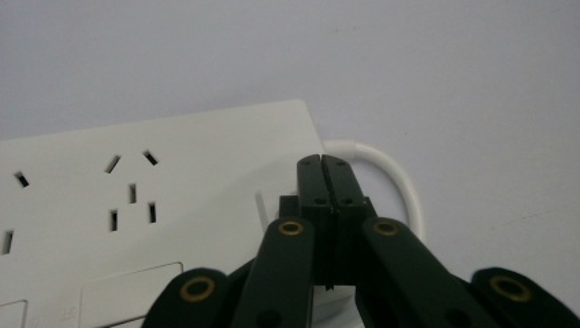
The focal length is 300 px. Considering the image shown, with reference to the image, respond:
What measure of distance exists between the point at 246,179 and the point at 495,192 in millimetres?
131

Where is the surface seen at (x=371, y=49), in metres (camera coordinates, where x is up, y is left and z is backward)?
(0.079, -0.056, -0.204)

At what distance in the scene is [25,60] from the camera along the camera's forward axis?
16.9 cm

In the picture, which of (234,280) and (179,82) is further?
(179,82)

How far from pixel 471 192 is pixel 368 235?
11.2 cm

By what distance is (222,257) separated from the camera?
0.100 metres

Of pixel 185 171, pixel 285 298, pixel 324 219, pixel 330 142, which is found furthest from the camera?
pixel 330 142

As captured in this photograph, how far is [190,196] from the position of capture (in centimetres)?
11.0

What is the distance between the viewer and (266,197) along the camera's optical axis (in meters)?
0.113

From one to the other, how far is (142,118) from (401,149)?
14.0 cm

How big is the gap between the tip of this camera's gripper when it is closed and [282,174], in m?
0.014

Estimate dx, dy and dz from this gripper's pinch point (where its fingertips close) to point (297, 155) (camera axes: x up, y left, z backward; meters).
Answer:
(0.011, 0.007, -0.011)

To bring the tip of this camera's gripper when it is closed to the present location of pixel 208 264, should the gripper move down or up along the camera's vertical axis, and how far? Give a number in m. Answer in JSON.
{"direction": "down", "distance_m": 0.026}

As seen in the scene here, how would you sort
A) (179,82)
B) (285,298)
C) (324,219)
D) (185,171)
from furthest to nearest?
(179,82) → (185,171) → (324,219) → (285,298)

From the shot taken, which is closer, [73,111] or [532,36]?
[73,111]

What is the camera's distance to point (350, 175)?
9.3 cm

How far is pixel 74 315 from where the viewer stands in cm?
8.7

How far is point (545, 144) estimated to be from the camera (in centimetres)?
17.5

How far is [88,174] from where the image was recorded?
110mm

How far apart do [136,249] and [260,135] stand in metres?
0.063

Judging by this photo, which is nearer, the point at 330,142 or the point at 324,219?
the point at 324,219

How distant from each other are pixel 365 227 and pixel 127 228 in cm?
8.0

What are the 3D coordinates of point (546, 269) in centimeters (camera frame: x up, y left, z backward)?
(-4.8, -11.7, -13.5)

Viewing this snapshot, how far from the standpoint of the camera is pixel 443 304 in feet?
0.164

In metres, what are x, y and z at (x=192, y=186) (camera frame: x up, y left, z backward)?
(-0.008, 0.037, -0.112)

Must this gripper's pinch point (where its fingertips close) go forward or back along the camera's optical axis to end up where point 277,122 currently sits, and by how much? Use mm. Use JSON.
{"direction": "forward", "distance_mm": 19}

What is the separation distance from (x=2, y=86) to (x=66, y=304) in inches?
5.49
